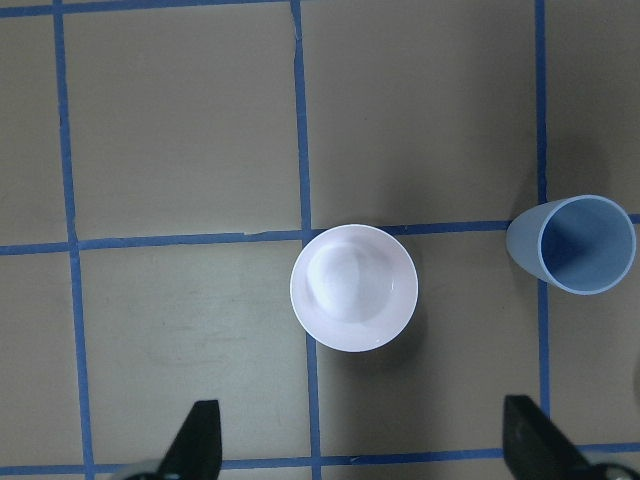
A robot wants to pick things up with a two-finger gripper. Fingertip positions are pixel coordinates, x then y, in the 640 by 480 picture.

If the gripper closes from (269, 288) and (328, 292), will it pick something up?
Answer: Yes

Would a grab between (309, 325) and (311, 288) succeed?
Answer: No

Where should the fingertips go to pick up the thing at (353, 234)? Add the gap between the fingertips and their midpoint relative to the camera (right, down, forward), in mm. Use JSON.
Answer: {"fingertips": [[375, 275], [418, 259]], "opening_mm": 46, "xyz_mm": [73, 25, 458]}

